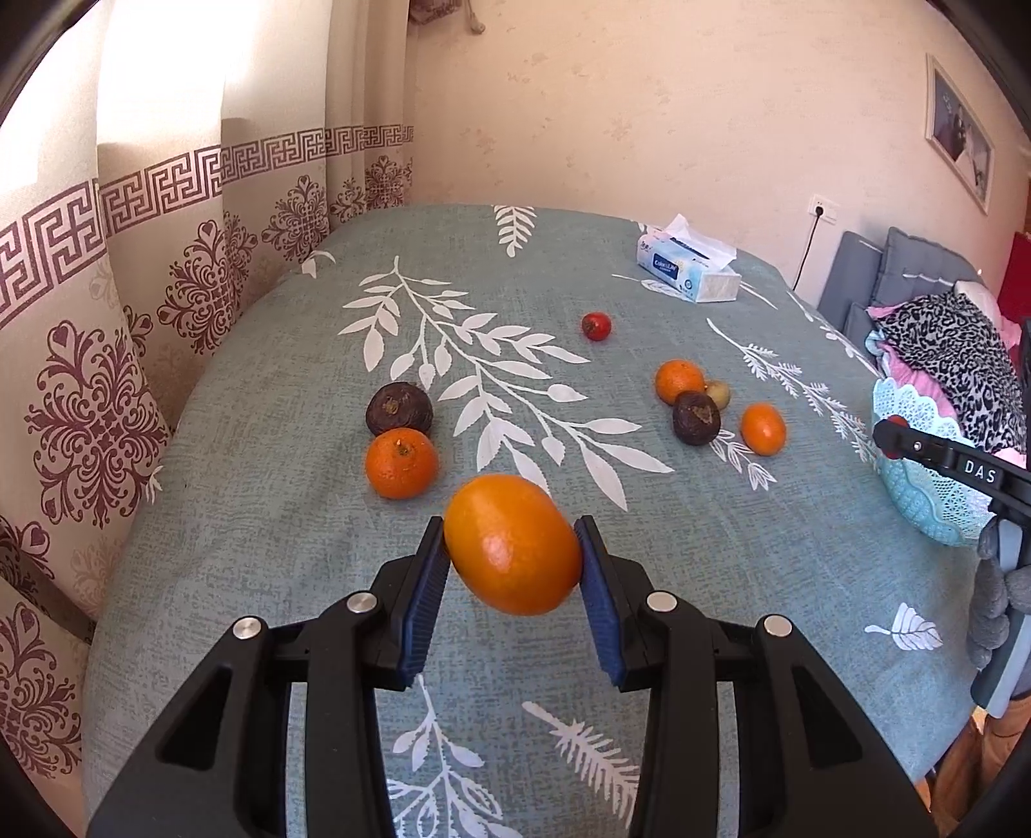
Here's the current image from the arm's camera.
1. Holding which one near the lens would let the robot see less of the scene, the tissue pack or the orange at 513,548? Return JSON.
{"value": "the tissue pack"}
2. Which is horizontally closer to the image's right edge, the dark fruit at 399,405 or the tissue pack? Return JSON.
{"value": "the tissue pack"}
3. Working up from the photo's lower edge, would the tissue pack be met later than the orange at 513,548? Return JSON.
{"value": "yes"}
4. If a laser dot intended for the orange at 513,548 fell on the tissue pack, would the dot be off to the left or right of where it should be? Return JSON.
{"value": "right"}
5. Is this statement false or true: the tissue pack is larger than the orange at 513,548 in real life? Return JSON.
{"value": "true"}
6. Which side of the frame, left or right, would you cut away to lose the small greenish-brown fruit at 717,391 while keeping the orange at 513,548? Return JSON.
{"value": "right"}
